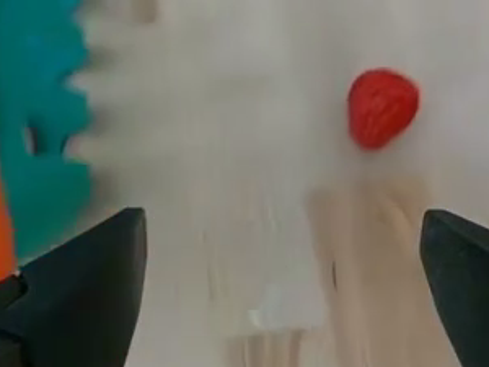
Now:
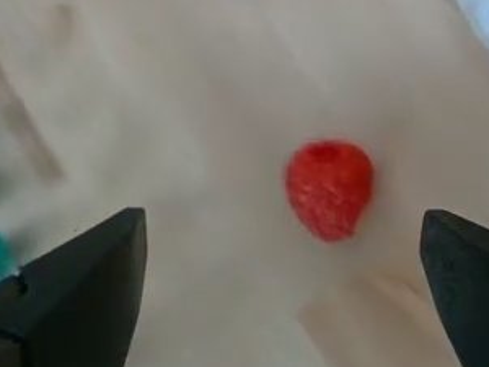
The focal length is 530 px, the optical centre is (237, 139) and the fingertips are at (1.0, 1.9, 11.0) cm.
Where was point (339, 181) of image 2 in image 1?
[390, 106]
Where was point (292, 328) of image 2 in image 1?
[295, 202]
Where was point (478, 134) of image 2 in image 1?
out of view
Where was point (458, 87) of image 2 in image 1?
out of view
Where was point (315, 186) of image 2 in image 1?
[371, 102]
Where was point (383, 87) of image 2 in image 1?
[451, 49]
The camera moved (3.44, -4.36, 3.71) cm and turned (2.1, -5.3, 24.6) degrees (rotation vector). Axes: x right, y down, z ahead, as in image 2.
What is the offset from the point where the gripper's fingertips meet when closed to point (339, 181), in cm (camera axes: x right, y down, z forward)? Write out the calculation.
In image 1: (390, 106)
Lens distortion: small
Corrected for the turn = (390, 106) rotated by (-2.1, 5.3, -24.6) degrees = (418, 51)
Disparity in y = 51 − 181 = -130 px
Pixels from centre = 51 − 139 = -88 px
Depth = (focal length × move down − pixels from centre × move ahead) ÷ disparity = (530 × (-4.36) − (-88) × 3.71) ÷ (-130) = (-2310.8 − (-326.48)) ÷ (-130) = -1984.32 ÷ (-130) = 15.3 cm
Right of the camera = (x − centre x) × depth ÷ focal length = (339 − 237) × 15.3 ÷ 530 = 2.9 cm
Down from the camera = (y − centre y) × depth ÷ focal length = (181 − 139) × 15.3 ÷ 530 = 1.2 cm
From the fingertips = (right, down, depth) − fingertips = (2.9, 1.2, 15.3) − (1.0, 1.9, 11.0) = (1.9, -0.7, 4.3) cm
Is that point where the fingertips would close? no
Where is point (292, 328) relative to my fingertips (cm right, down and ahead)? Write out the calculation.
In image 1: (295, 202)
Lens distortion: small
Corrected for the turn = (295, 202) rotated by (-2.1, 5.3, -24.6) degrees = (370, 181)
Disparity in y = 181 − 328 = -147 px
Pixels from centre = 181 − 139 = 42 px
Depth = (focal length × move down − pixels from centre × move ahead) ÷ disparity = (530 × (-4.36) − 42 × 3.71) ÷ (-147) = (-2310.8 − 155.82) ÷ (-147) = -2466.62 ÷ (-147) = 16.8 cm
Right of the camera = (x − centre x) × depth ÷ focal length = (292 − 237) × 16.8 ÷ 530 = 1.7 cm
Down from the camera = (y − centre y) × depth ÷ focal length = (328 − 139) × 16.8 ÷ 530 = 6.0 cm
From the fingertips = (right, down, depth) − fingertips = (1.7, 6.0, 16.8) − (1.0, 1.9, 11.0) = (0.7, 4.1, 5.8) cm
Is that point where the fingertips would close? no
